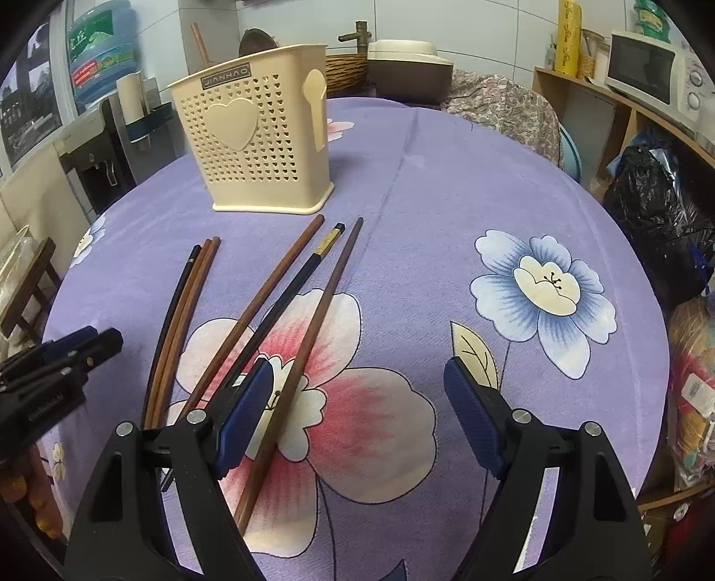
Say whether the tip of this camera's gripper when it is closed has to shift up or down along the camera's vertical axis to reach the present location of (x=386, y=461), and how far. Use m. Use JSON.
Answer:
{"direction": "down", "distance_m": 0.048}

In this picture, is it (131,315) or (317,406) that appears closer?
(317,406)

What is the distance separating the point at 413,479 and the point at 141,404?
0.572 ft

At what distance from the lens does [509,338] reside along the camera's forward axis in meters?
0.15

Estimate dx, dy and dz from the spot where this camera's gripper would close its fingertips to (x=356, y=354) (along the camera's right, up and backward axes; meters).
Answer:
(-0.002, -0.002, -0.026)

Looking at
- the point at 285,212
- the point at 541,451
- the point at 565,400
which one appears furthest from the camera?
the point at 285,212

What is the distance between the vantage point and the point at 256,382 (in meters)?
0.09

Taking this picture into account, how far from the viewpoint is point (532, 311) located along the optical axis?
166mm

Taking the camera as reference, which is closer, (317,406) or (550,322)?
(317,406)

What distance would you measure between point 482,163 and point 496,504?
37.2cm

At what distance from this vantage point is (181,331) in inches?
6.44

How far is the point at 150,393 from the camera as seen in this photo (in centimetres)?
13.2

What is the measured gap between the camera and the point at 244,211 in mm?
259

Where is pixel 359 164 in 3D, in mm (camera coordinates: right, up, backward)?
(2, 150, -312)

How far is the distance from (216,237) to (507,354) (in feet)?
0.83

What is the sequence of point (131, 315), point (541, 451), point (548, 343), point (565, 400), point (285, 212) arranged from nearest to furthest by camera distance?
point (541, 451) → point (565, 400) → point (548, 343) → point (131, 315) → point (285, 212)

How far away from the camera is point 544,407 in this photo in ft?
0.40

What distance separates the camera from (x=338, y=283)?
191 millimetres

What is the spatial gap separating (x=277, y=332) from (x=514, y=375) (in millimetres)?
148

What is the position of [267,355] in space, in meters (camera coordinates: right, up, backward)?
(-0.055, -0.041, -0.157)

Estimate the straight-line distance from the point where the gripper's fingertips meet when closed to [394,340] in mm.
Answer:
38

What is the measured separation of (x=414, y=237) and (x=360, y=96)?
2.226 feet

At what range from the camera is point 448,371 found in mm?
109

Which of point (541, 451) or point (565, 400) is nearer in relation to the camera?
point (541, 451)

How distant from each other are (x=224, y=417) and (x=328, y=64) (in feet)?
2.72

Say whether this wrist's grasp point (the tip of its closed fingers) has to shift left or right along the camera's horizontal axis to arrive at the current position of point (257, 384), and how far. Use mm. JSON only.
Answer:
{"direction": "left", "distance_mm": 38}

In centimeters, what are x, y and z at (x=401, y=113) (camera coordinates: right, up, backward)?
(8.7, 34.4, -45.7)
